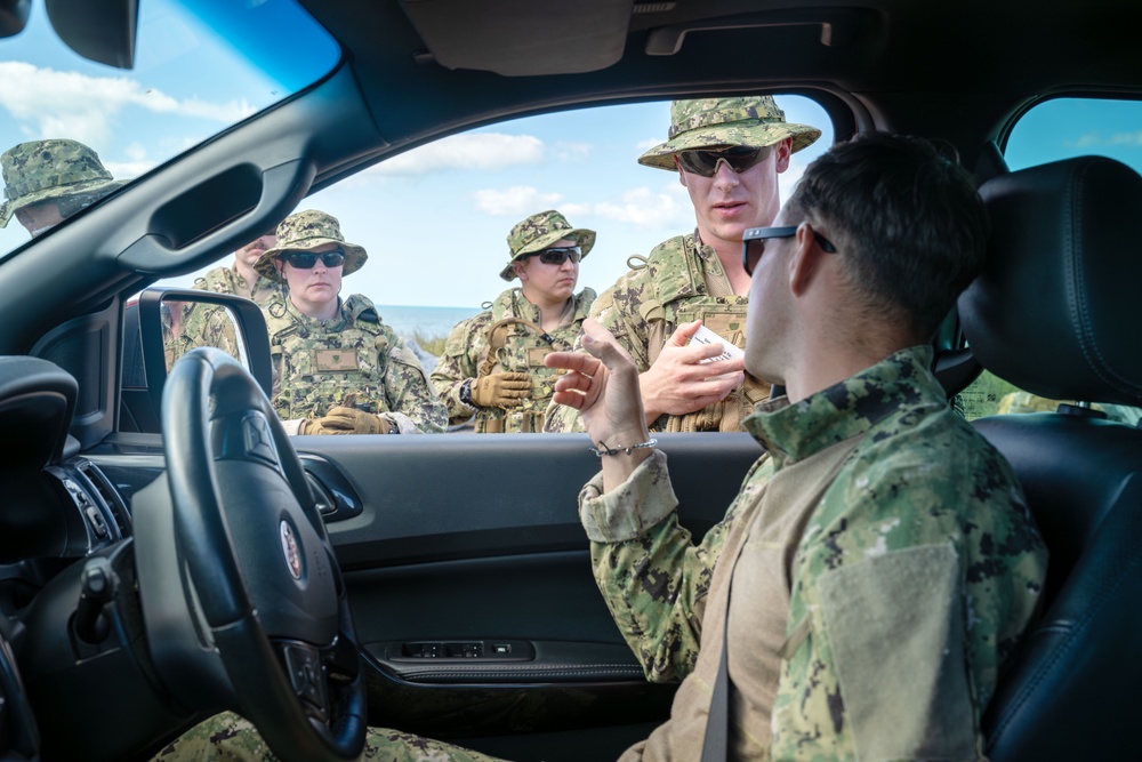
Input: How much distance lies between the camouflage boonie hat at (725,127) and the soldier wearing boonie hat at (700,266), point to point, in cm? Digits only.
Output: 27
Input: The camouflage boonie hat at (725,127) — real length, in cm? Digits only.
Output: 29
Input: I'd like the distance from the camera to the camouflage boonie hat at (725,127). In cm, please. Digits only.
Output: 253
